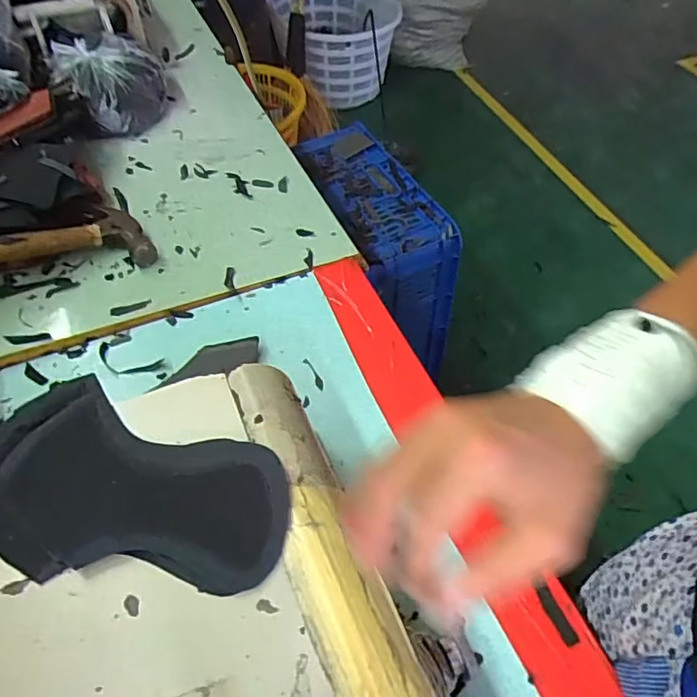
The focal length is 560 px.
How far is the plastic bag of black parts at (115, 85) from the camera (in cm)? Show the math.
Endpoints: (52, 81), (165, 81)
Physical size ≈ 16.6 cm
Size in the image = 165 − 52 = 113 px
Depth = focal length × physical size / size in the image = 560 × 16.6 / 113 = 82.3 cm
